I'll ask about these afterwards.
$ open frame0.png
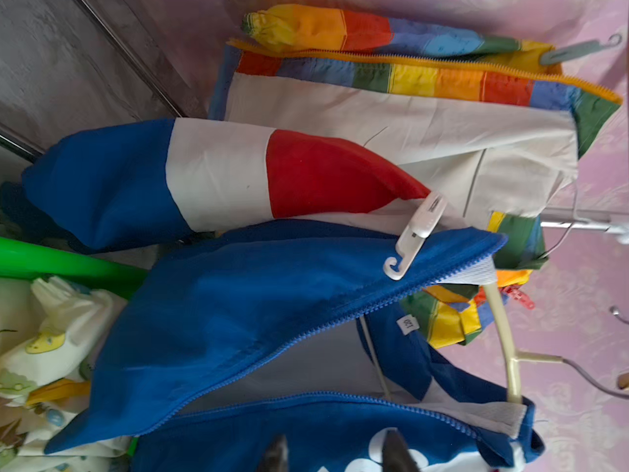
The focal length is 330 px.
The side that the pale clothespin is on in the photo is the right.
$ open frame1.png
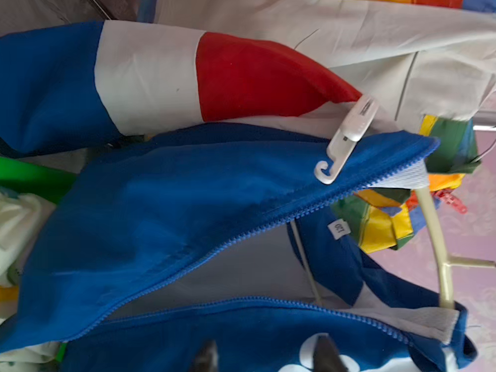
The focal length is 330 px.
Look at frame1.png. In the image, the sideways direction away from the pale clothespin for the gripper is left.
